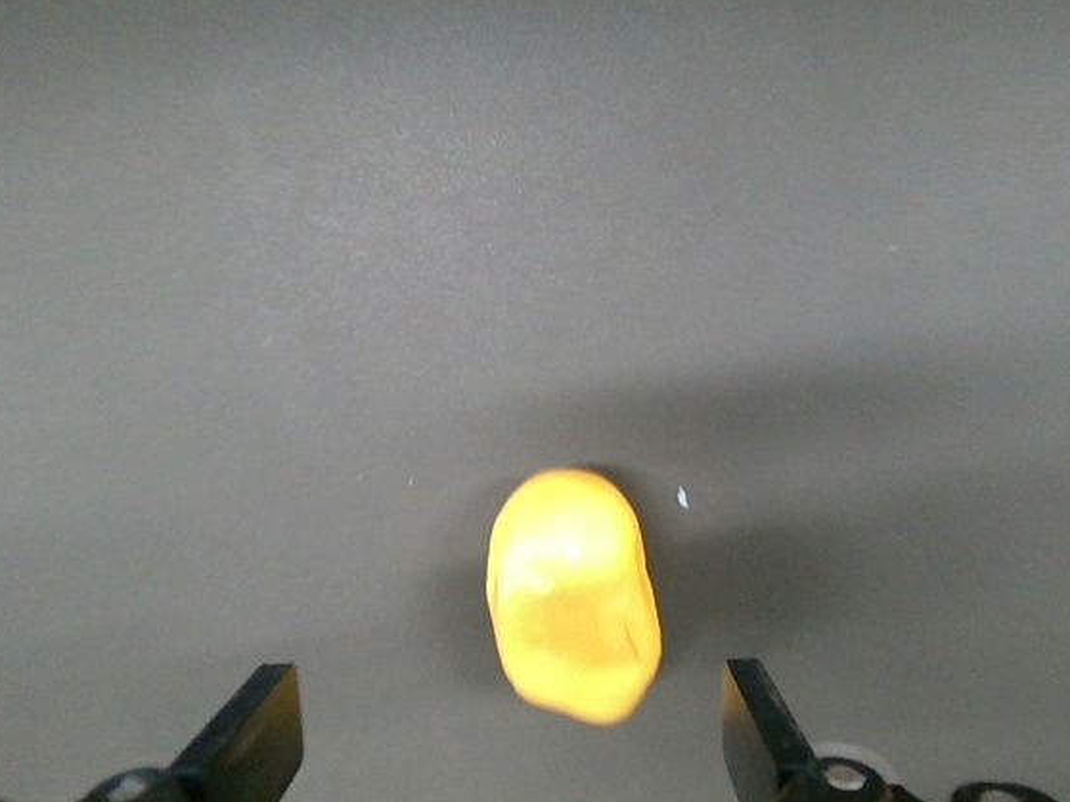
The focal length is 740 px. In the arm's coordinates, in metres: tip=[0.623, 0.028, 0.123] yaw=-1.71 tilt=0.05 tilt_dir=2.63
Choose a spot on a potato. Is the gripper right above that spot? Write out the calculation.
Potato: at (571, 594)
Going straight down, the gripper lands at: (535, 579)
Gap right in the image ≈ 0.013 m
Gap up in the image ≈ -0.005 m
Image right, in the arm's axes = (cos(yaw), sin(yaw)) = (cos(-1.71), sin(-1.71)) = (-0.139, -0.990)
Image up, in the arm's axes = (-sin(yaw), cos(yaw)) = (0.990, -0.139)
Move = gap right · image right + gap up · image up = 0.013 · (-0.139, -0.990) + (-0.005) · (0.990, -0.139) = (-0.007, -0.012) m
New position = tip + move = (0.623, 0.028) + (-0.007, -0.012) = (0.616, 0.016) m
Distance to move = √((-0.007)² + (-0.012)²) = 0.014 m
Lined up (within 0.02 m)? 0.014 < 0.02, so yes
